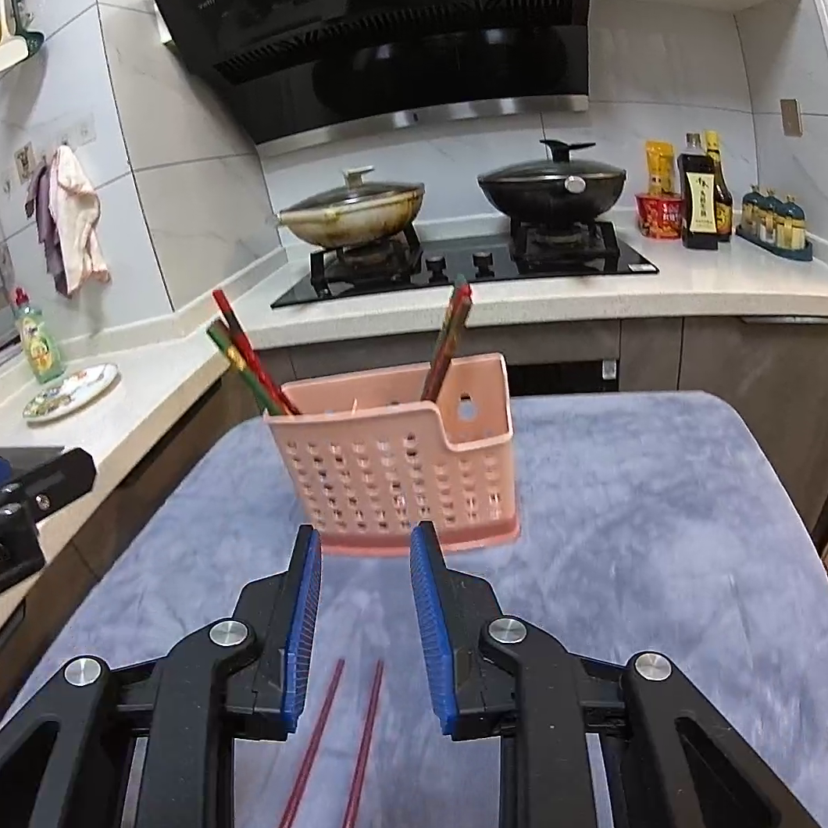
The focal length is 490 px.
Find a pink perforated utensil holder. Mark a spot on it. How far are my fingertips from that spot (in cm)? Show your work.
Where the fingertips would meet: pixel (368, 554), depth ≈ 12.9 cm
Pink perforated utensil holder: pixel (376, 462), depth ≈ 36.5 cm
Forward = object depth − fingertip depth = 36.5 − 12.9 = 23.6 cm
Right of the fingertips ≈ 0.8 cm
Down from the fingertips ≈ -0.6 cm
Total distance = √(forward² + right² + down²) = √(23.6² + 0.8² + (-0.6)²) = 23.6 cm
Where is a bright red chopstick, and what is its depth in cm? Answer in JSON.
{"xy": [319, 726], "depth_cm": 28.0}
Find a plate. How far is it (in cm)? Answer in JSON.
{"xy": [80, 387], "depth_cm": 78.3}
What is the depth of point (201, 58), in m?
0.831
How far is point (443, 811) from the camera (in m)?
0.212
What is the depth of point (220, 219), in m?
1.065
